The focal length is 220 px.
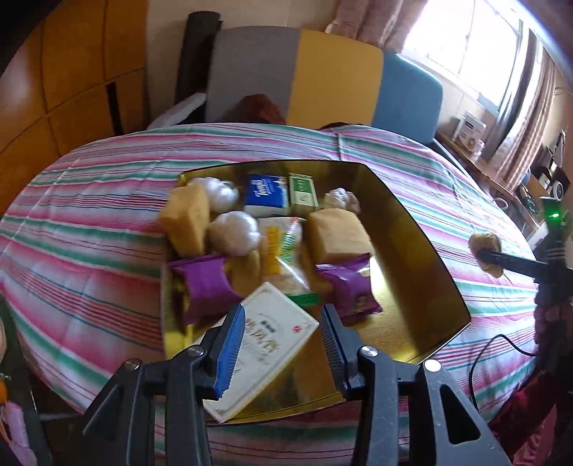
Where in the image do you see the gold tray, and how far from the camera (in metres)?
(412, 263), 0.244 metres

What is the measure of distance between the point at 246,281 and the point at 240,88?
35.66 inches

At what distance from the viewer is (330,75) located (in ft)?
2.267

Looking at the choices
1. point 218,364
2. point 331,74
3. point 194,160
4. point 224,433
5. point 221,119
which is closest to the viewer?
point 218,364

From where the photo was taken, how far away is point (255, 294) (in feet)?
0.510

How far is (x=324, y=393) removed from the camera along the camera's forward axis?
0.520ft

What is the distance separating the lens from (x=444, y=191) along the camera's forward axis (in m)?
0.436

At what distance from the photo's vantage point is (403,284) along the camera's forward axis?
23.7 cm

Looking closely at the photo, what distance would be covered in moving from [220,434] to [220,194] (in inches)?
9.52

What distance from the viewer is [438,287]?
0.203 m

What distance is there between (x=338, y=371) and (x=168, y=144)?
492 millimetres

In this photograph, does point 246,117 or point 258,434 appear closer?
point 258,434

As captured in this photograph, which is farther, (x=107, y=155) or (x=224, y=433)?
(x=107, y=155)

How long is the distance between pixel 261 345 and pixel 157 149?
0.442 meters

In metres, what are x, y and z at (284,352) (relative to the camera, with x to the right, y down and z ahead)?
(0.002, 0.066, 0.131)

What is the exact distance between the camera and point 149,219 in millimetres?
259

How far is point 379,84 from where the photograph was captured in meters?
0.689

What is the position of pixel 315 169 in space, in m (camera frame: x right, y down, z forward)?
(0.049, -0.117, 0.301)
